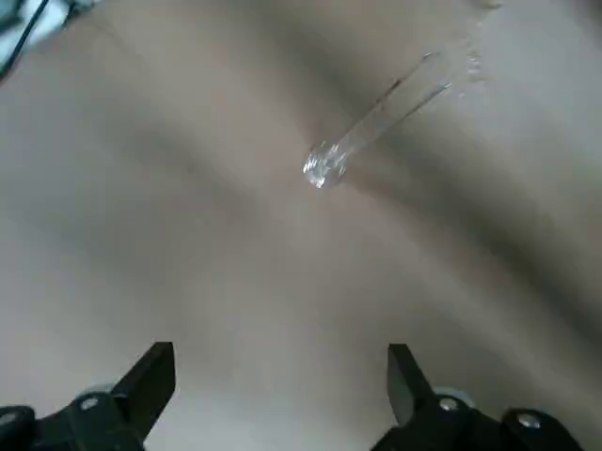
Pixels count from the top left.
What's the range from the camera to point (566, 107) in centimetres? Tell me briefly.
Looks like 68.2 cm.
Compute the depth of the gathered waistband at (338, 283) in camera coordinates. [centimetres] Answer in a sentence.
I'd need a view that shows the gathered waistband, and this one doesn't.
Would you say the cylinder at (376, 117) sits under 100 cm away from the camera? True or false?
true
